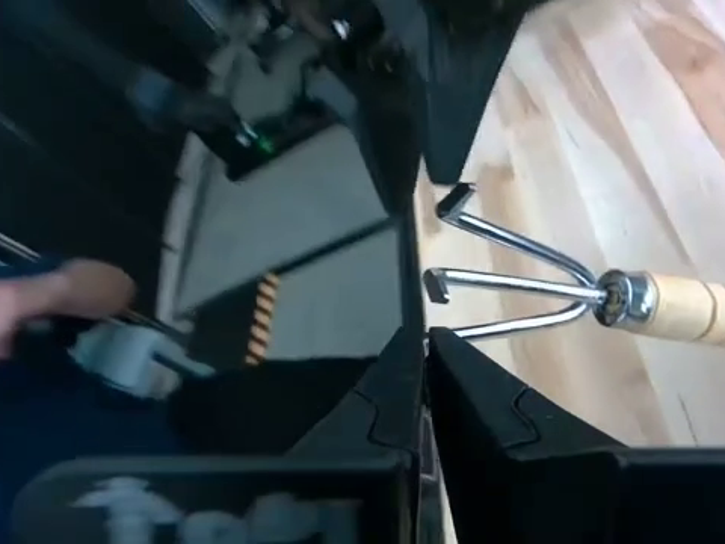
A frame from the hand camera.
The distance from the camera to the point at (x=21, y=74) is two hundred forty-six centimetres.
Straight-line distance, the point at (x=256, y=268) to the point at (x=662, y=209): one hundred ninety-one centimetres.
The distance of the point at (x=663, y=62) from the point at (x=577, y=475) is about forty-four centimetres.
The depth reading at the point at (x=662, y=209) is thirty-two centimetres.
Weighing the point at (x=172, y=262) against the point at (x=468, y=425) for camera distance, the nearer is the point at (x=468, y=425).
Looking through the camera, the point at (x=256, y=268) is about two hundred eleven centimetres away.
